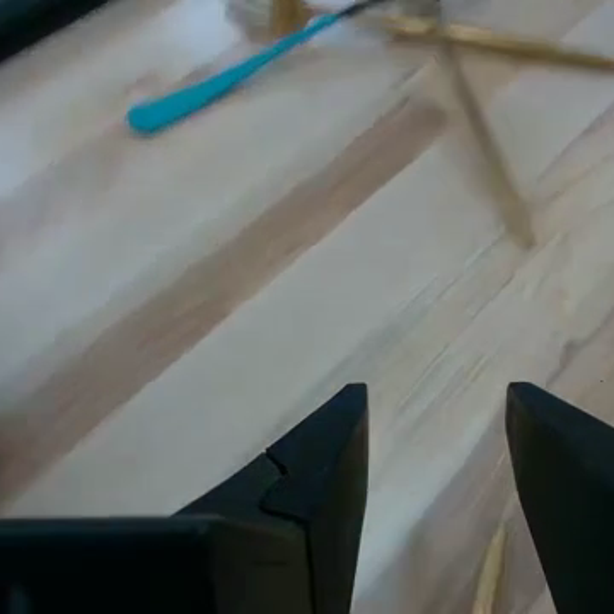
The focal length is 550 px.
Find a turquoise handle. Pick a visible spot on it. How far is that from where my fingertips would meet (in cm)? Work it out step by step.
Where the fingertips would meet: at (438, 409), depth ≈ 11.0 cm
Turquoise handle: at (152, 116), depth ≈ 26.0 cm
Forward = object depth − fingertip depth = 26.0 − 11.0 = 15.0 cm
Right of the fingertips ≈ -12.1 cm
Down from the fingertips ≈ -11.2 cm
Straight-line distance = √(forward² + right² + down²) = √(15.0² + (-12.1)² + (-11.2)²) = 22.3 cm
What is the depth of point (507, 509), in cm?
15.3
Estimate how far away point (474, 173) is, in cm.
22.1
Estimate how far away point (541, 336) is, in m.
0.180
